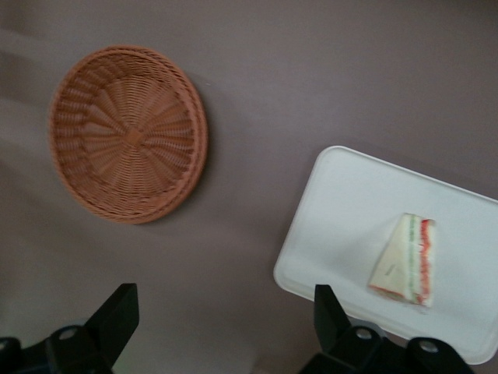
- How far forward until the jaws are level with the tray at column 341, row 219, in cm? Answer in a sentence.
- In the gripper's forward direction, the gap from the tips to the tray at column 341, row 219 measures 34.0 cm.
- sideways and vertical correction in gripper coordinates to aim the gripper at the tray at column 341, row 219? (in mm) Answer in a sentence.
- Move the gripper 167 mm to the right and 52 mm down.
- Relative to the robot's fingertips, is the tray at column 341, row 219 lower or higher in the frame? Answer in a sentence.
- In the frame, the tray at column 341, row 219 appears higher than the robot's fingertips.
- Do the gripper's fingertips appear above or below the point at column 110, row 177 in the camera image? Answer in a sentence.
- In the camera image, the gripper's fingertips are below the point at column 110, row 177.
